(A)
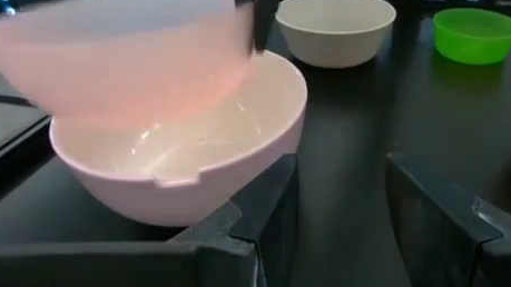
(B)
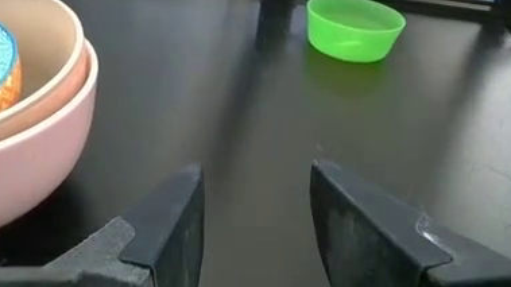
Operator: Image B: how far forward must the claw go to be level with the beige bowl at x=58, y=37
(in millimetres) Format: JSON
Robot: {"estimate_mm": 188}
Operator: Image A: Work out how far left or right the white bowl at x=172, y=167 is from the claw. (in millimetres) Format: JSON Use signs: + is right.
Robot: {"right_mm": -129}
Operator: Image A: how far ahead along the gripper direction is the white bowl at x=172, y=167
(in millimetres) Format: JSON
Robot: {"estimate_mm": 179}
